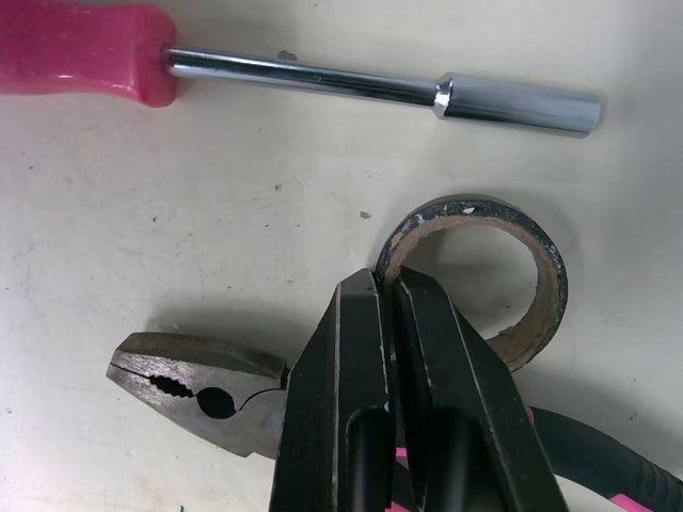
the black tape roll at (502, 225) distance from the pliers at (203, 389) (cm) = 7.9
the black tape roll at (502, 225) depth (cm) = 8.8
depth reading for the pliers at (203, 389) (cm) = 10.0
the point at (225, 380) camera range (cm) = 10.0
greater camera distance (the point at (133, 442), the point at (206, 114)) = point at (133, 442)
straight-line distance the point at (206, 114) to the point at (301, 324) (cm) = 5.4
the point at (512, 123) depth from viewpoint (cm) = 8.6
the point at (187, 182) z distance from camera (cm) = 9.7
